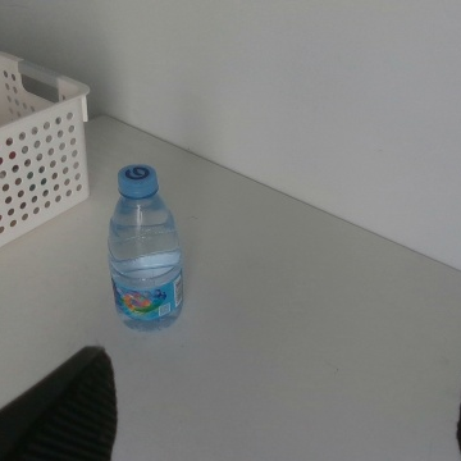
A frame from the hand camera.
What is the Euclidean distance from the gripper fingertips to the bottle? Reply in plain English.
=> Roughly 39.4 centimetres.
